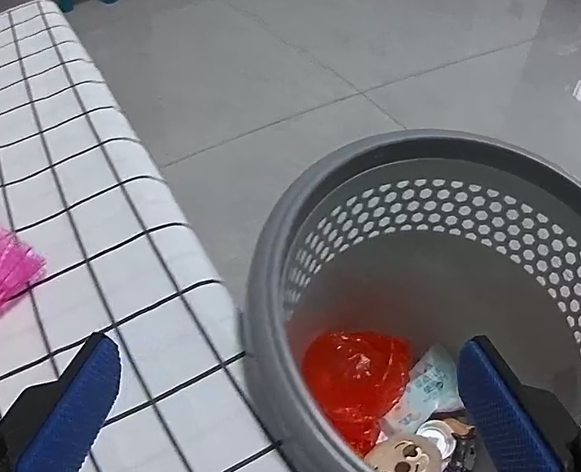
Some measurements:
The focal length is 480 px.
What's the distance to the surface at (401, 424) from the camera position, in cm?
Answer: 40.9 centimetres, roughly.
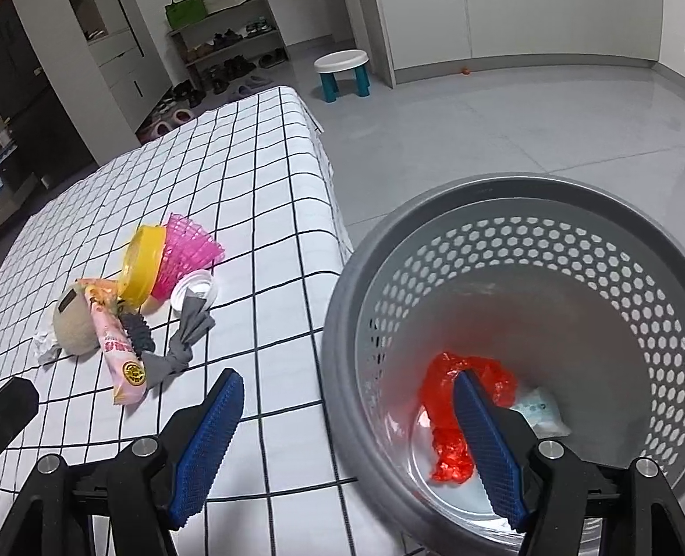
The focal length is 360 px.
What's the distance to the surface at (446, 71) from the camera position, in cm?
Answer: 151.7 centimetres, roughly.
